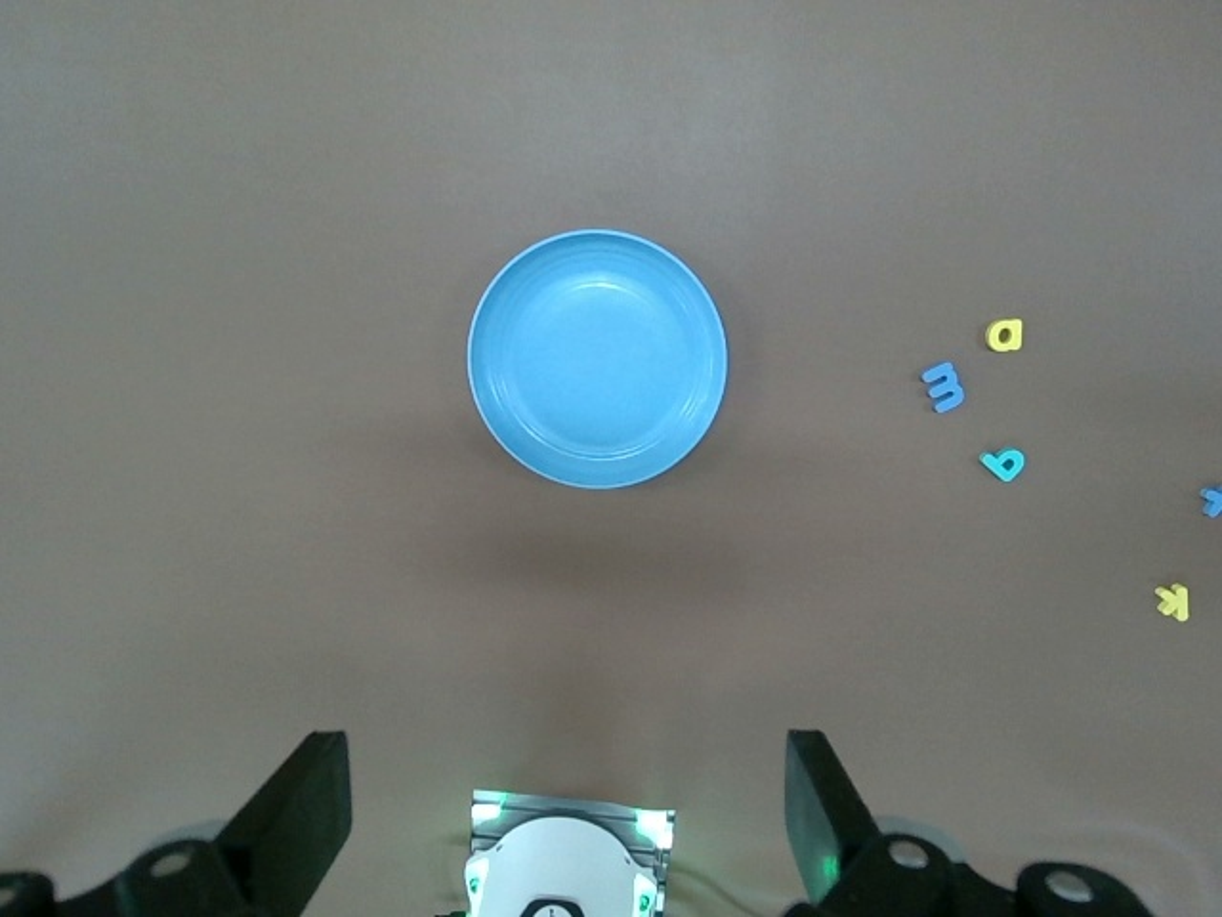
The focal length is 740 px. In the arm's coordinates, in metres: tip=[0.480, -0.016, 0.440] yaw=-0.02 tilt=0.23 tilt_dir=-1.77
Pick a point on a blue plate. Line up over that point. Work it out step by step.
Blue plate: at (596, 348)
Where the gripper would land: (625, 374)
Offset right in the picture ≈ -0.022 m
Offset up in the picture ≈ 0.021 m
Picture right, in the arm's axes = (cos(yaw), sin(yaw)) = (cos(-0.02), sin(-0.02)) = (1.000, -0.020)
Picture up, in the arm's axes = (-sin(yaw), cos(yaw)) = (0.020, 1.000)
Move = offset right * picture right + offset up * picture up = -0.022 * (1.000, -0.020) + 0.021 * (0.020, 1.000) = (-0.022, 0.021) m
Target = tip + move = (0.480, -0.016) + (-0.022, 0.021) = (0.458, 0.005) m
Distance to move = sqrt((-0.022)^2 + 0.021^2) = 0.030 m
Already lined up (within 0.02 m)? 0.030 >= 0.02, so no
